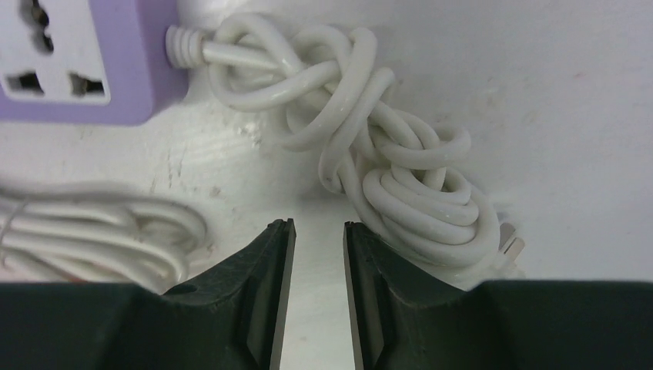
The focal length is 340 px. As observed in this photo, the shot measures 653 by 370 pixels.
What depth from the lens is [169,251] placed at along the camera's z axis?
0.15 m

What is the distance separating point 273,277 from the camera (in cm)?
10.7

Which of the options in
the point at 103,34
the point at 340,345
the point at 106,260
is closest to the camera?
the point at 103,34

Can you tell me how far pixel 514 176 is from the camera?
0.17 meters

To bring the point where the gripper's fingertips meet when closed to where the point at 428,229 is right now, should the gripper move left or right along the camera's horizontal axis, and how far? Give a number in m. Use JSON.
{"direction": "right", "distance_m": 0.041}

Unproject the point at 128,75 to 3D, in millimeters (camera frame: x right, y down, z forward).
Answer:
(-62, -35, 105)

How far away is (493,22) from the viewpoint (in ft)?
0.43

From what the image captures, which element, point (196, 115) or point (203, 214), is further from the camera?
point (203, 214)

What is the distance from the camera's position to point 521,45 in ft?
0.45

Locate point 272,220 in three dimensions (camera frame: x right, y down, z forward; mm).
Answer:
(-27, 18, 171)

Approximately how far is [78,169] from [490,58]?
0.19 m

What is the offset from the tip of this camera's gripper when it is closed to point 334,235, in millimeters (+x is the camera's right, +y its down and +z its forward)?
(9, 9, 28)

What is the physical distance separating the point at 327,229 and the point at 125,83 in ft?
0.36

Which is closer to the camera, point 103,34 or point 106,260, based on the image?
point 103,34

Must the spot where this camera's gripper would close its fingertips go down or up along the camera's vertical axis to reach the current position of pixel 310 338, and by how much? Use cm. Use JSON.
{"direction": "down", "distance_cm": 8.1}

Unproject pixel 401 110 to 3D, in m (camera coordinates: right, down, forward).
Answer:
(0.034, -0.033, 0.147)

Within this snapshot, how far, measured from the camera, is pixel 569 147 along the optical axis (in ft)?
0.52

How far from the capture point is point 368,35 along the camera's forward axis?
0.365 ft

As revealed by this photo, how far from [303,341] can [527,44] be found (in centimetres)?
20.3

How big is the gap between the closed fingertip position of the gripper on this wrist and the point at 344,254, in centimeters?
2.4

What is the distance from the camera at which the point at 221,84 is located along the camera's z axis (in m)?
0.12

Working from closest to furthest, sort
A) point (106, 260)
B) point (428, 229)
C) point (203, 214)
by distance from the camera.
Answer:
point (428, 229), point (106, 260), point (203, 214)

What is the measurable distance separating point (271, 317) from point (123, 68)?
0.09 metres

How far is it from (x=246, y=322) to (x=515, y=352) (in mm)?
57

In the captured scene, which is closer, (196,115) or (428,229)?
(428,229)

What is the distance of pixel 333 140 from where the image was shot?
121 millimetres

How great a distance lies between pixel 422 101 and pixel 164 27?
0.10 meters
